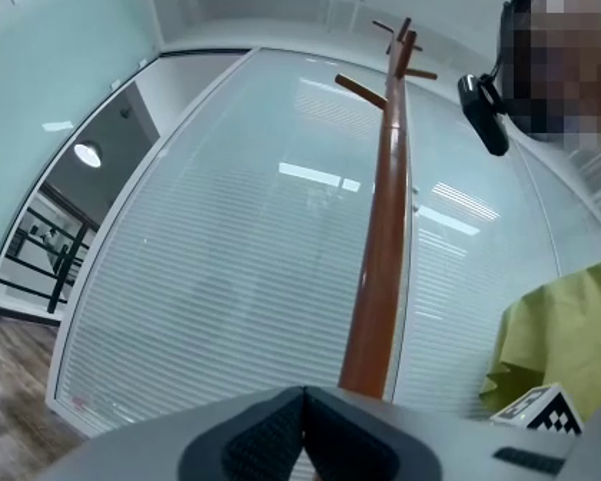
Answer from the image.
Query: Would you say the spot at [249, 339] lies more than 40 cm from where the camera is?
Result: yes
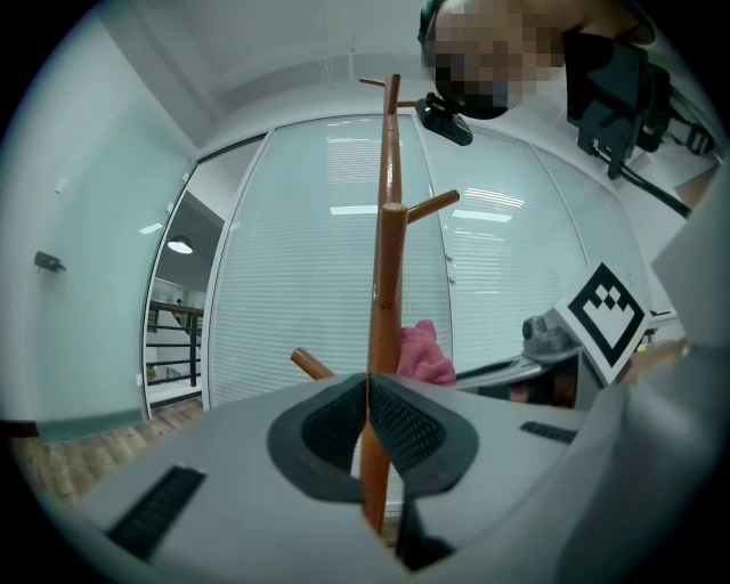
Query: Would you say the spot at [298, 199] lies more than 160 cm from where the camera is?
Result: no
